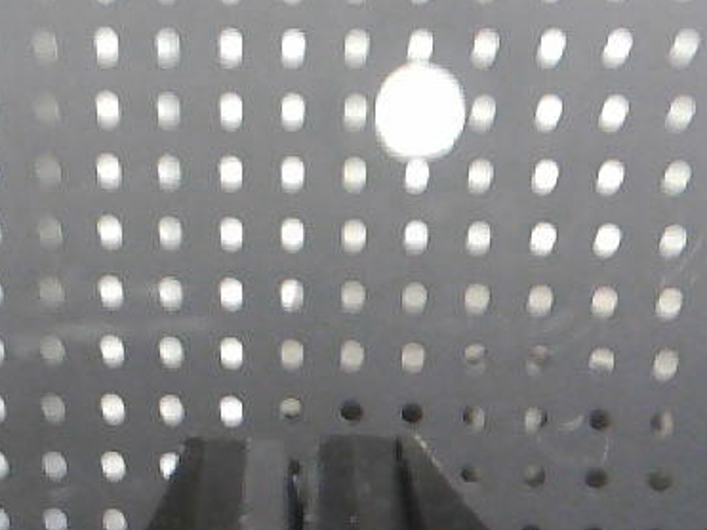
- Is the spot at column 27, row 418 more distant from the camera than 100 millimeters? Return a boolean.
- true
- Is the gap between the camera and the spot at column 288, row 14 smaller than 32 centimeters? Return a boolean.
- true
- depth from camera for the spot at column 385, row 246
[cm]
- 24.8 centimeters
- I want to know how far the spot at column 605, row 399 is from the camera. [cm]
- 25.4 centimeters
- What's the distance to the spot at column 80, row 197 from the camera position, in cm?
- 24.6 centimeters
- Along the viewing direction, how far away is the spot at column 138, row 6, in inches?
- 9.4 inches
